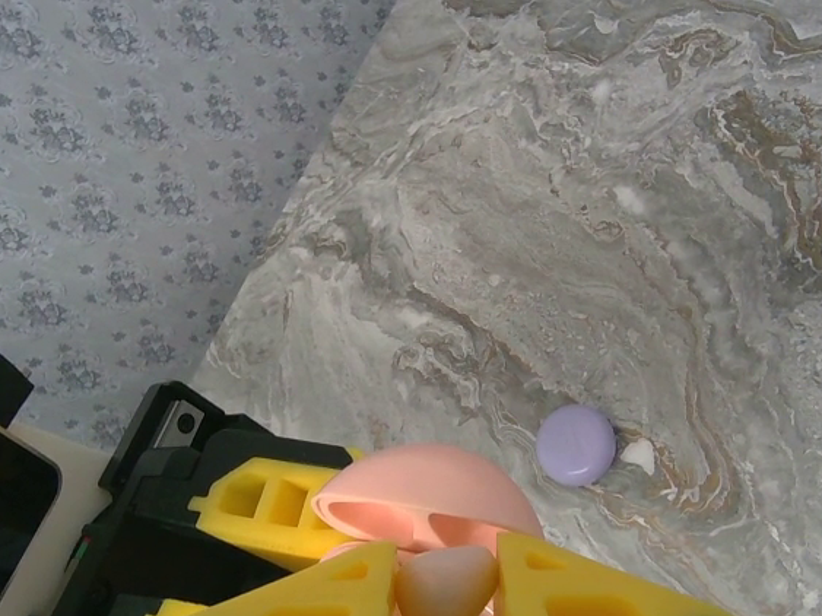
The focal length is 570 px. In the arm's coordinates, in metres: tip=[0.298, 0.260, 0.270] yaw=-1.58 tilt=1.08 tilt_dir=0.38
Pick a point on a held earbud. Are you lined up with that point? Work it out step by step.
Held earbud: pixel (446, 584)
Spot straight below the gripper: (446, 564)
Error right in the image ≈ 0.006 m
Error up in the image ≈ -0.004 m
Image right, in the arm's axes = (cos(yaw), sin(yaw)) = (cos(-1.58), sin(-1.58)) = (-0.009, -1.000)
Image up, in the arm's axes = (-sin(yaw), cos(yaw)) = (1.000, -0.009)
Move = error right × image right + error up × image up = 0.006 × (-0.009, -1.000) + (-0.004) × (1.000, -0.009) = (-0.004, -0.006) m
Goal = tip + move = (0.298, 0.260) + (-0.004, -0.006) = (0.294, 0.254) m
Length of the move = √((-0.004)² + (-0.006)²) = 0.007 m
Lined up (within 0.02 m)? 0.007 < 0.02, so yes
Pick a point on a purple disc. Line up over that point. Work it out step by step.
Purple disc: pixel (577, 444)
Spot straight below the gripper: (446, 564)
Error right in the image ≈ -0.068 m, after correcting for the viewing angle (in raw pixels, the point is right of the landing spot)
Error up in the image ≈ 0.098 m
Image right, in the arm's axes = (cos(yaw), sin(yaw)) = (cos(-1.58), sin(-1.58)) = (-0.009, -1.000)
Image up, in the arm's axes = (-sin(yaw), cos(yaw)) = (1.000, -0.009)
Move = error right × image right + error up × image up = -0.068 × (-0.009, -1.000) + 0.098 × (1.000, -0.009) = (0.099, 0.067) m
Goal = tip + move = (0.298, 0.260) + (0.099, 0.067) = (0.397, 0.327) m
Length of the move = √(0.099² + 0.067²) = 0.120 m
Lined up already (within 0.02 m)? 0.120 ≥ 0.02, so no
